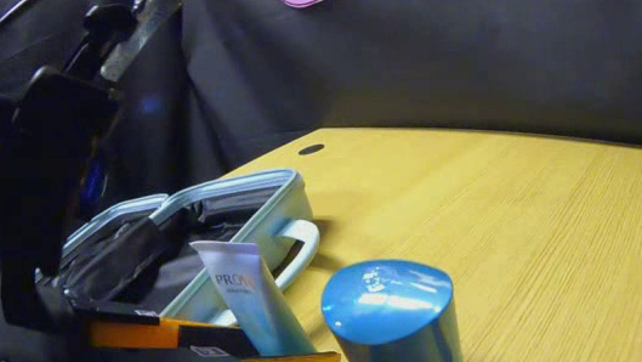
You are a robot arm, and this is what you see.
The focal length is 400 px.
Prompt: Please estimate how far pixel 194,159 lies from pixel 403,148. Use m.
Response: That's roughly 0.840 m.

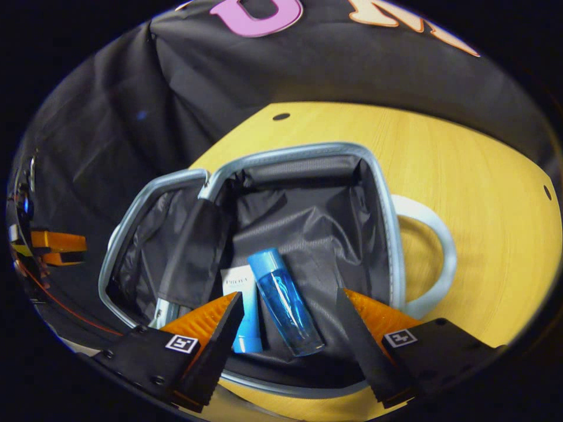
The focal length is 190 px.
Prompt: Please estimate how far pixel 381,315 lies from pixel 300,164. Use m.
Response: That's roughly 0.225 m.

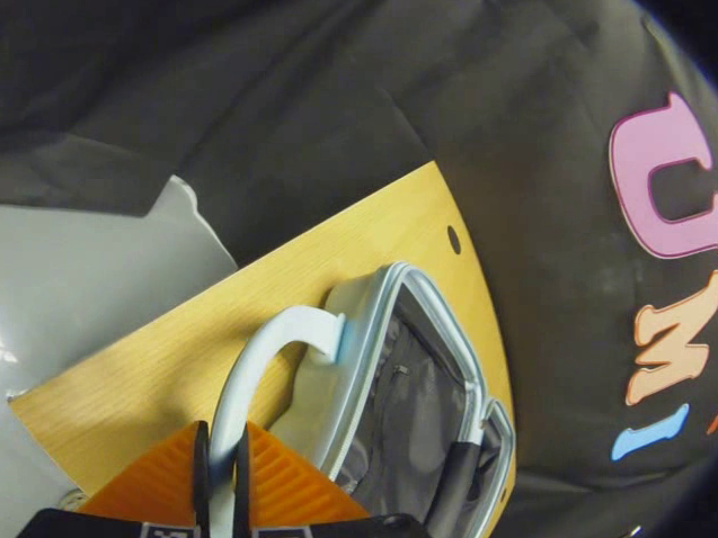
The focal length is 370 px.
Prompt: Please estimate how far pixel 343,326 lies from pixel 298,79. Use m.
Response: That's roughly 0.652 m.

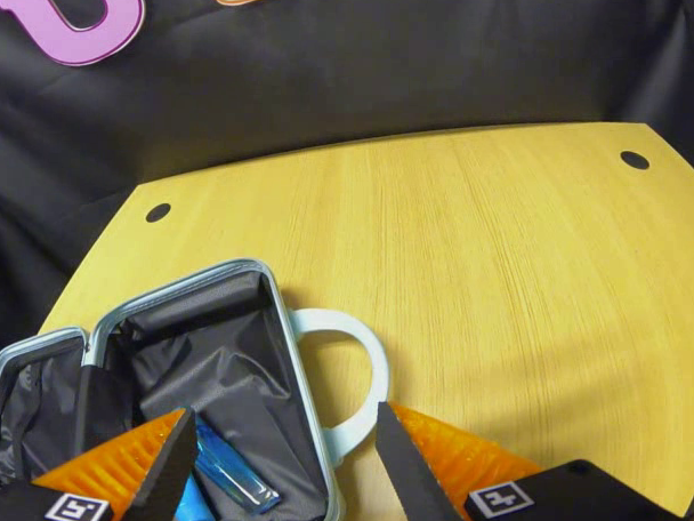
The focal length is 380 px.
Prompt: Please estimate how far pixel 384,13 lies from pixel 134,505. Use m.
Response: That's roughly 0.660 m.

